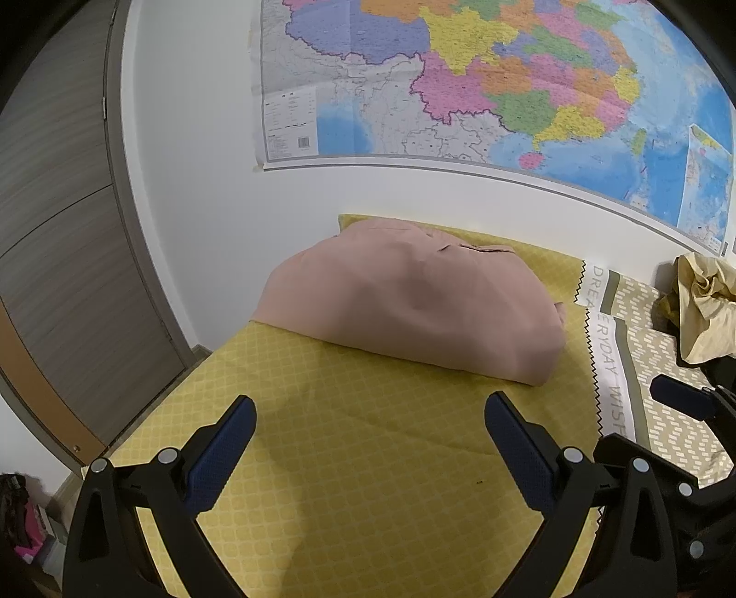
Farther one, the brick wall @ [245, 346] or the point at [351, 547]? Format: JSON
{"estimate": null}

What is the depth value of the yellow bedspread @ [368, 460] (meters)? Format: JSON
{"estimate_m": 0.183}

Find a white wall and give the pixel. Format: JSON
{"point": [207, 184]}

